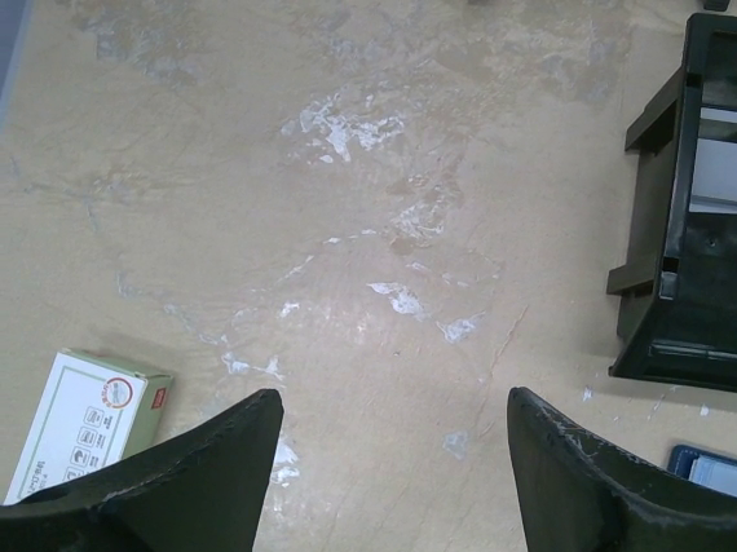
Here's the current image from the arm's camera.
which closer to fingertip, the small red-and-white box located at (92,422) or the tray located at (671,259)
[1] the tray
[2] the small red-and-white box
Answer: 1
